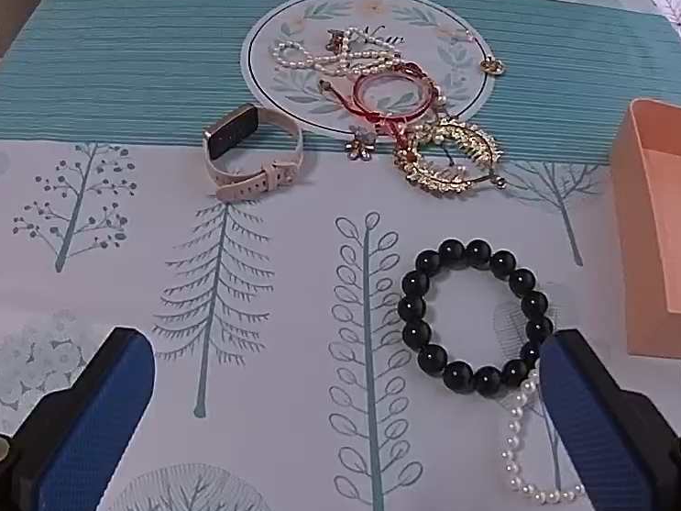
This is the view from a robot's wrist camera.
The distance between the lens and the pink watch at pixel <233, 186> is 332 mm.
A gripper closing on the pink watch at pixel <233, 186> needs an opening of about 67 mm.
